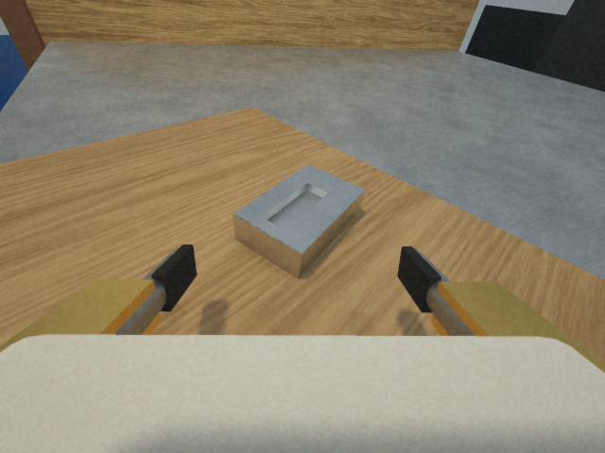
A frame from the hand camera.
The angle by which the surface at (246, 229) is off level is 90°.
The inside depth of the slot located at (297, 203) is 0.006 metres.
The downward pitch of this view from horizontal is 42°.
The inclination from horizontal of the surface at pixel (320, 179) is 0°.
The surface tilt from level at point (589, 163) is 0°.
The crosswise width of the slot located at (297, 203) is 0.019 metres.
